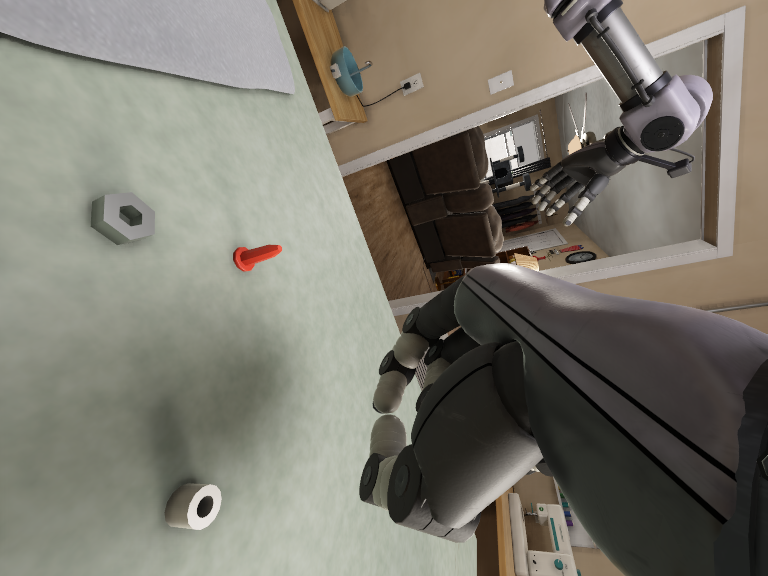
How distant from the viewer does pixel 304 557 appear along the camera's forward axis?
197 mm

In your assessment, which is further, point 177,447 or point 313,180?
point 313,180

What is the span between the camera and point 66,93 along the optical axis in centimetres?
12.9

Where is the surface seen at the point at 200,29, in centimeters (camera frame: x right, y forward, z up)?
(-11.2, 19.2, 15.7)

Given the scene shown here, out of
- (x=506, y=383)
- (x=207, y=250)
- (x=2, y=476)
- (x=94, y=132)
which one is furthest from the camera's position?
(x=207, y=250)

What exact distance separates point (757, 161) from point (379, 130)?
6.064ft

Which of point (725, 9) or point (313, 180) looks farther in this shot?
point (725, 9)

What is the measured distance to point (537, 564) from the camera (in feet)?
4.91

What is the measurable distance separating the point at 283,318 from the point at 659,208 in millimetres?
3921

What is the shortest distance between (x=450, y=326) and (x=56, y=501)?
0.15 meters

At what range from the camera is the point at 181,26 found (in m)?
0.18

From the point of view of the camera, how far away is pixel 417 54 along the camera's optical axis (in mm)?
1640

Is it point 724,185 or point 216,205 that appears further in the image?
point 724,185

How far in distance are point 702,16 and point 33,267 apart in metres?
2.22

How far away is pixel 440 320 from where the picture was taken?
0.14 metres

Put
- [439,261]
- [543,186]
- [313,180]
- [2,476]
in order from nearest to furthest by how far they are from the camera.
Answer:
[2,476] < [313,180] < [543,186] < [439,261]

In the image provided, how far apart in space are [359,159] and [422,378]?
1454mm

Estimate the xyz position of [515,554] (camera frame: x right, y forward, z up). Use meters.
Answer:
(0.646, 1.547, -1.309)

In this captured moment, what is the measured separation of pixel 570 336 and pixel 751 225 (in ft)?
7.87

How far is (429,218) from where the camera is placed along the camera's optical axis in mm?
3776

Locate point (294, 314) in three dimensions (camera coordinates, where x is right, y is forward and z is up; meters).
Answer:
(-0.067, 0.234, -0.020)

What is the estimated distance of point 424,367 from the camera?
6.696 feet

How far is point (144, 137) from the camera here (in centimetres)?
15.6
